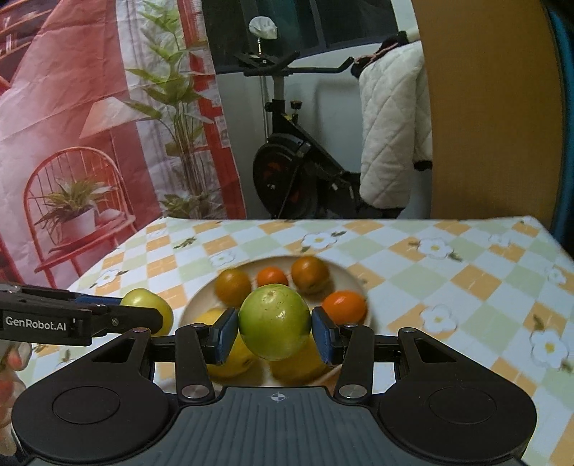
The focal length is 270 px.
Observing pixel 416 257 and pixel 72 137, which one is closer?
pixel 416 257

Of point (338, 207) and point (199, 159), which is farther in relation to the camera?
point (338, 207)

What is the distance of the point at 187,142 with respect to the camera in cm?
99.2

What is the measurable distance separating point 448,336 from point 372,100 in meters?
0.71

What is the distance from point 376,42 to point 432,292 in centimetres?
119.3

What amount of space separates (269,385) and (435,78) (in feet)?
1.97

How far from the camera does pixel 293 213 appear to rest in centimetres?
141.0

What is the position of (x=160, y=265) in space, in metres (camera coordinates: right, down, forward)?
(-0.202, 0.026, 0.440)

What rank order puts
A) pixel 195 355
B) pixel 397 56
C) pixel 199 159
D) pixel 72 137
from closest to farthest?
pixel 195 355
pixel 397 56
pixel 72 137
pixel 199 159

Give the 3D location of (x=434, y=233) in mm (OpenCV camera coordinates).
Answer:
(253, -27, 370)

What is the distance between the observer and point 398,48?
0.56m

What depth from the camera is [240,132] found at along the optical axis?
148.9cm

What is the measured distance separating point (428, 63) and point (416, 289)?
469mm

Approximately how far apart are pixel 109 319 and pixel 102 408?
0.10 metres

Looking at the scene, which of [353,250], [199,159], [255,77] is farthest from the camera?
[255,77]

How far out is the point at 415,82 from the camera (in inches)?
21.19

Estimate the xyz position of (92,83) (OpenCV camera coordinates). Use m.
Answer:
(-0.656, -0.601, 0.649)

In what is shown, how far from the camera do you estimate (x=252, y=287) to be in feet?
1.00

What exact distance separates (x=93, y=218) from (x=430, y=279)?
1030 mm

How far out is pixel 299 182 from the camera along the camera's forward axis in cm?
126.6

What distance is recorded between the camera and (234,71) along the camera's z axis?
1.31m

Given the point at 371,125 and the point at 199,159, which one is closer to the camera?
the point at 371,125

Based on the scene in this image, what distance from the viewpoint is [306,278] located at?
28.3cm
